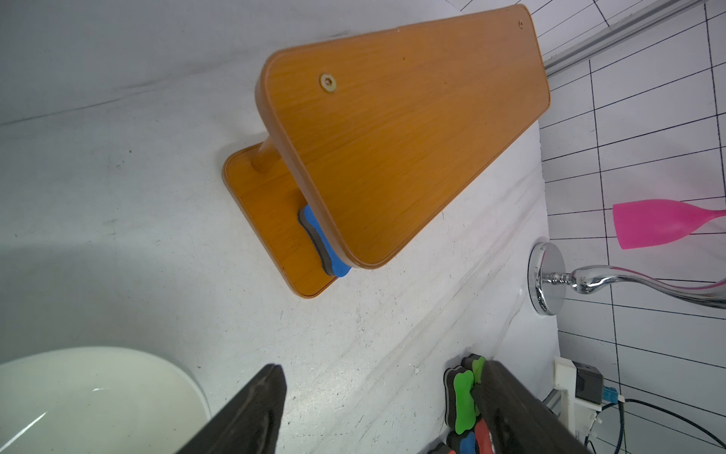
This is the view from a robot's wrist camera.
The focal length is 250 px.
* **the blue eraser at pixel 331,265 separation from fingertips:** 0.146 m
